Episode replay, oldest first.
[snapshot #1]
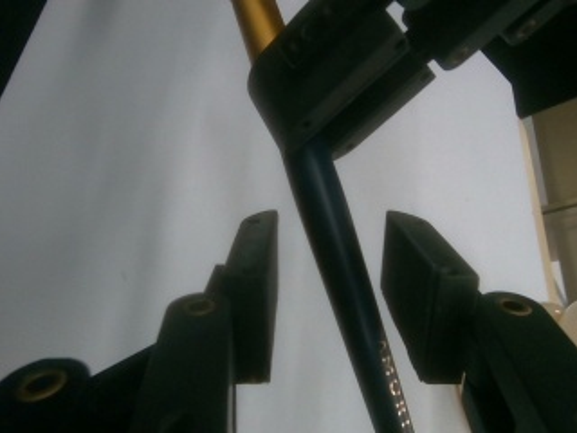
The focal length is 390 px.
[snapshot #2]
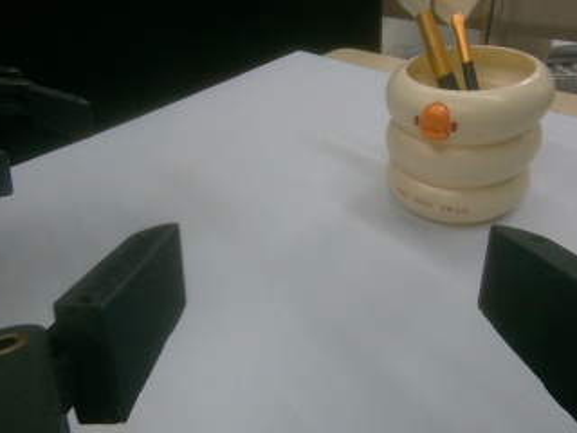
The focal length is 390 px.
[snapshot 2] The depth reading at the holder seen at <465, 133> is 22.7 cm.
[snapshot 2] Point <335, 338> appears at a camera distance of 22.6 cm.
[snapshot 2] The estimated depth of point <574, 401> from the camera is 7.1 cm.
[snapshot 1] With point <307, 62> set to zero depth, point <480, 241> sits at 26.6 cm.
